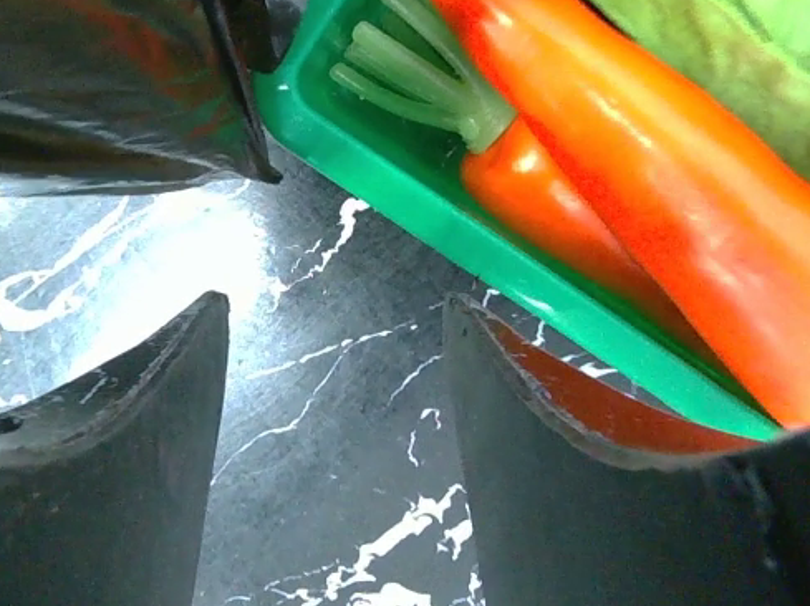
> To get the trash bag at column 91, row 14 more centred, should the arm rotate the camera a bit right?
No.
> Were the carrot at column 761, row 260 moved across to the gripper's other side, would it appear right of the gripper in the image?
No.
